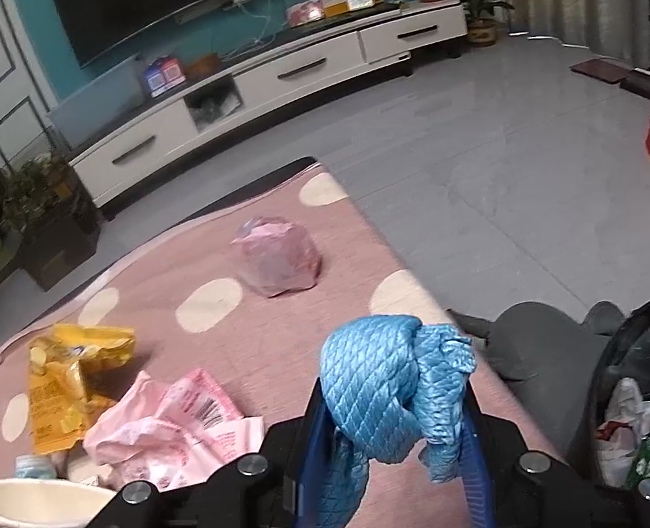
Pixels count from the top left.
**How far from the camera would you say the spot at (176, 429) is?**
22.8 centimetres.

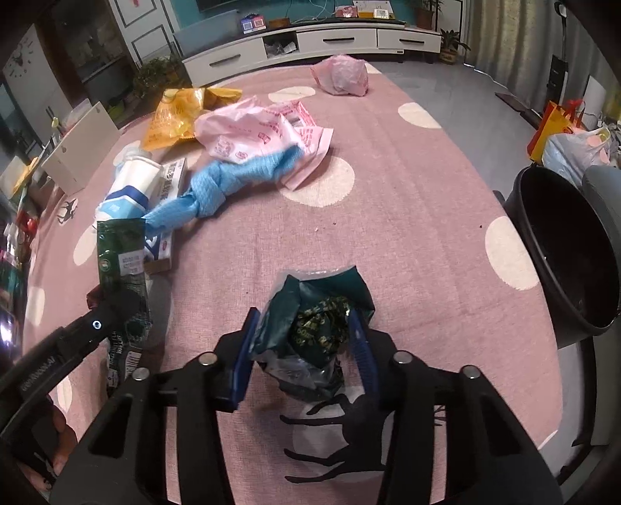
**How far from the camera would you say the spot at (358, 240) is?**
17.2 centimetres.

